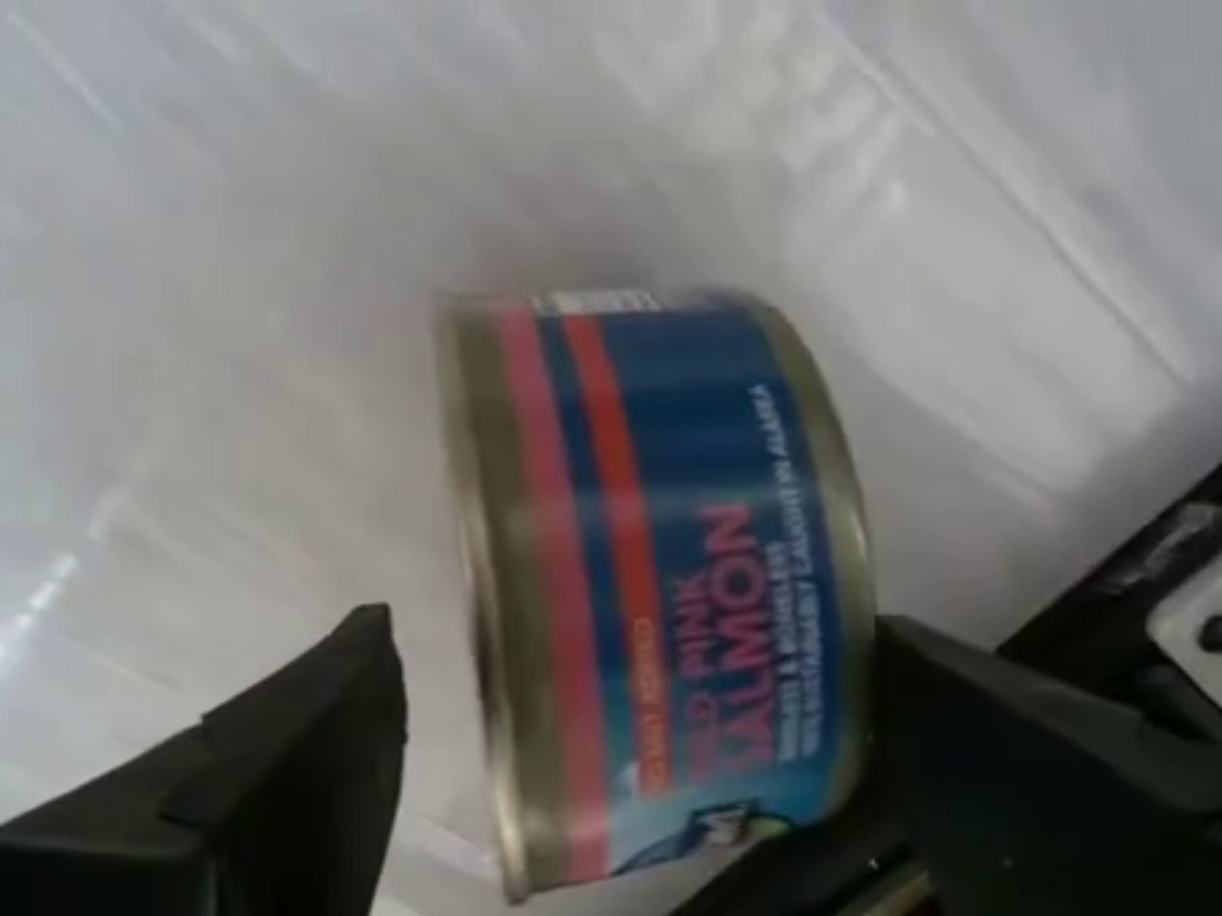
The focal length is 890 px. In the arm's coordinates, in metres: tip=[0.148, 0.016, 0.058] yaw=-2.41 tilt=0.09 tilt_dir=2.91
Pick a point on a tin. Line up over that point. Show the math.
Tin: pixel (665, 542)
Going straight down, the gripper lands at: (636, 647)
Gap right in the image ≈ 0.000 m
Gap up in the image ≈ 0.020 m
Image right, in the arm's axes = (cos(yaw), sin(yaw)) = (cos(-2.41), sin(-2.41)) = (-0.744, -0.668)
Image up, in the arm's axes = (-sin(yaw), cos(yaw)) = (0.668, -0.744)
Move = gap right × image right + gap up × image up = 0.000 × (-0.744, -0.668) + 0.020 × (0.668, -0.744) = (0.013, -0.015) m
Goal = tip + move = (0.148, 0.016) + (0.013, -0.015) = (0.161, 0.001) m
Length of the move = √(0.013² + (-0.015)²) = 0.01985 m
Lined up before the move (within 0.02 m)? 0.01985 < 0.02, so yes
